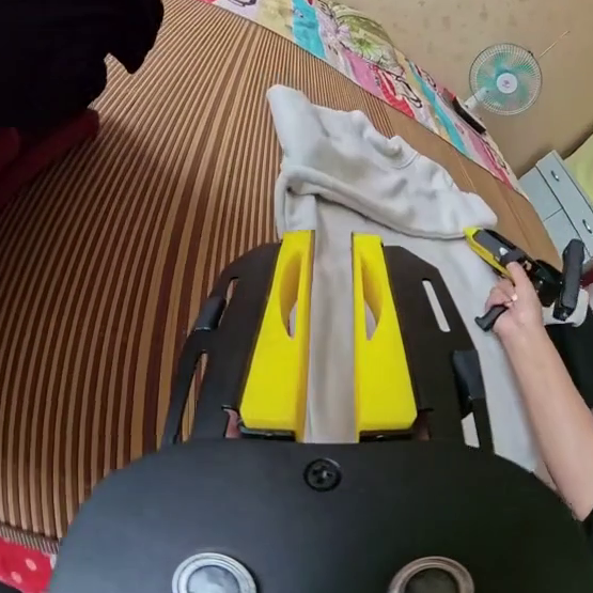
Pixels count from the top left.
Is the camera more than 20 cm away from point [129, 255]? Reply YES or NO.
YES
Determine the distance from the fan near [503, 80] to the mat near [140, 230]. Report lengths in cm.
172.0 cm
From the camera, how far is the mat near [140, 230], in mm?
253 mm
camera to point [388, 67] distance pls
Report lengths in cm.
90.7 cm
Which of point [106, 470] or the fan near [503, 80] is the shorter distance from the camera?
point [106, 470]
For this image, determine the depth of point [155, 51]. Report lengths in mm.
341 mm
